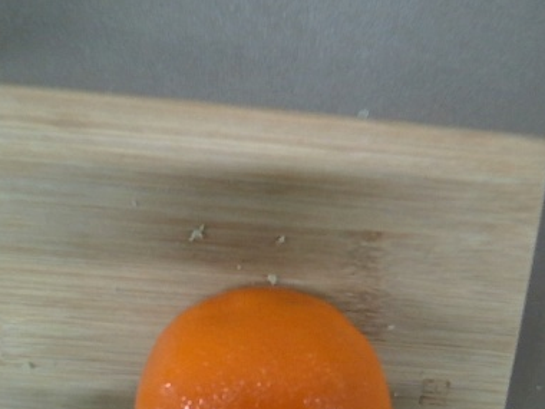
> How far away from the viewer does the spot at pixel 343,38 sit? Reply in plain English.
About 0.181 m from the camera.
> Please compute the straight-line distance between the spot at pixel 343,38 and the spot at pixel 175,290. Reply in plain English.
Looks like 0.098 m.
> Let me know the depth of the spot at pixel 508,231. Reply in plain English.
That's 0.179 m.
> I'd like the distance from the camera to the spot at pixel 277,260. Reply in plain English.
Roughly 0.180 m from the viewpoint.
> Estimate the distance between the camera and the spot at pixel 82,106. Reply in plain English.
Approximately 0.172 m.
> Work out how far the spot at pixel 134,92 is from the spot at pixel 82,106. Reply in plain English.
Close to 0.019 m.
> At what distance from the camera does the spot at pixel 175,290 appear? Reply in plain English.
0.181 m.
